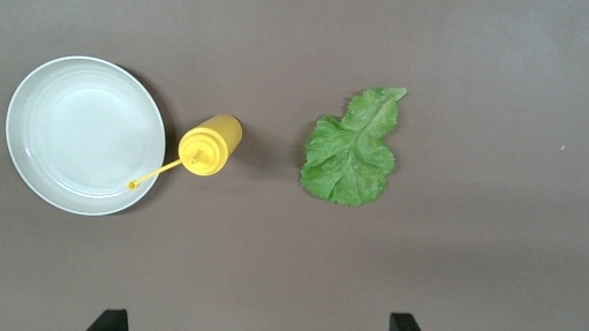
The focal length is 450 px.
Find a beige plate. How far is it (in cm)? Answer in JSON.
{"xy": [85, 135], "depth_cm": 56.7}
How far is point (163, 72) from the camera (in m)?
0.556
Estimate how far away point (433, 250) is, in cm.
59.9
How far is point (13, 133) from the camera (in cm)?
54.9
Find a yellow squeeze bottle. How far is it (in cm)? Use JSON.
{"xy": [209, 147], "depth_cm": 42.1}
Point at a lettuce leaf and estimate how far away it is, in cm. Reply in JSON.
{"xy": [354, 147], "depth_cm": 55.7}
